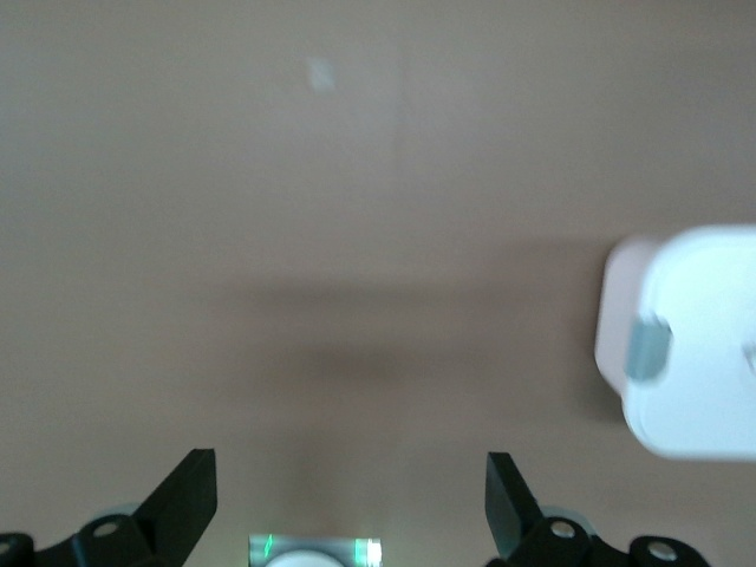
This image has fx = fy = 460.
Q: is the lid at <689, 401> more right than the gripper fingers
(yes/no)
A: Yes.
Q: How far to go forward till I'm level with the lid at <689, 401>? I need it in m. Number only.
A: 0.283
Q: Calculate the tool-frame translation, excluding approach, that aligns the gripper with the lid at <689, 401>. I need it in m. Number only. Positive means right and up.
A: (0.316, -0.075)
